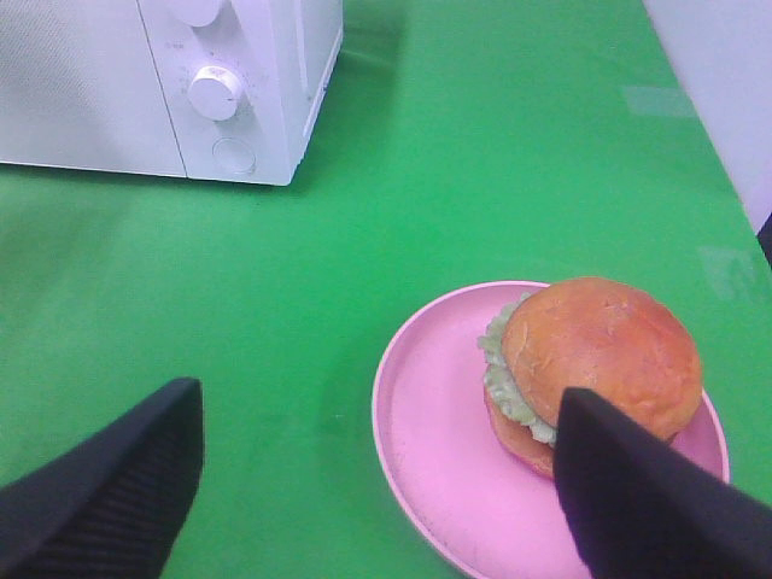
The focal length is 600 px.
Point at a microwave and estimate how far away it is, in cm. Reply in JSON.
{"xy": [158, 85], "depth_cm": 45.5}
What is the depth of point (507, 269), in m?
0.47
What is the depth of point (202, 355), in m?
0.42
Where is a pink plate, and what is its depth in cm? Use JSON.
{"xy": [422, 422], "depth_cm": 38.1}
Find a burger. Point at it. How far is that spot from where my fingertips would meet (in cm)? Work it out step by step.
Where the fingertips would meet: at (387, 423), depth ≈ 12.0 cm
Burger: at (597, 355), depth ≈ 31.3 cm
Forward = object depth − fingertip depth = 31.3 − 12.0 = 19.3 cm
Right of the fingertips ≈ 10.9 cm
Down from the fingertips ≈ 1.4 cm
Total distance = √(forward² + right² + down²) = √(19.3² + 10.9² + 1.4²) = 22.2 cm
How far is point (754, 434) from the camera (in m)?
0.38
